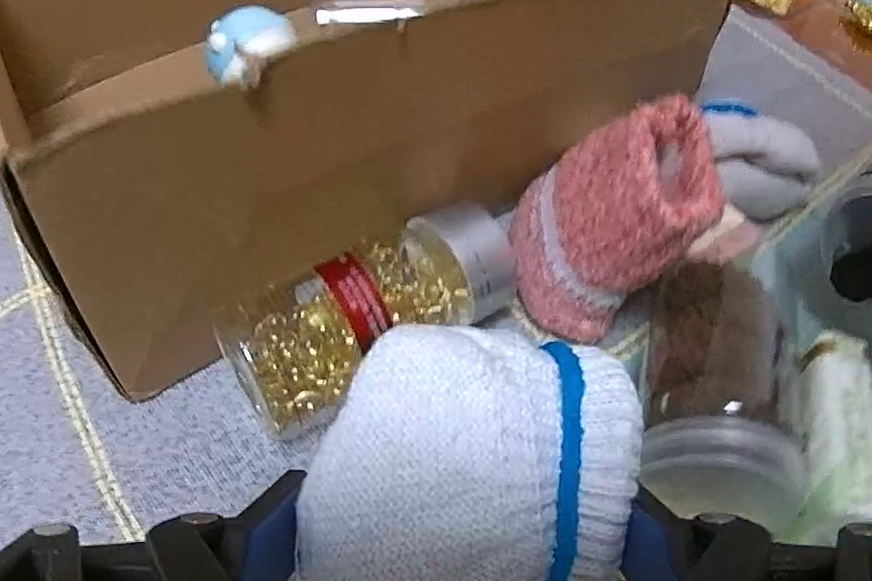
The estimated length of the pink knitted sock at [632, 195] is 8.7 centimeters.
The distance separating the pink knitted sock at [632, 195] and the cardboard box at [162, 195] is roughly 12.7 centimeters.
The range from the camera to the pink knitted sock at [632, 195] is 18.6 centimeters.
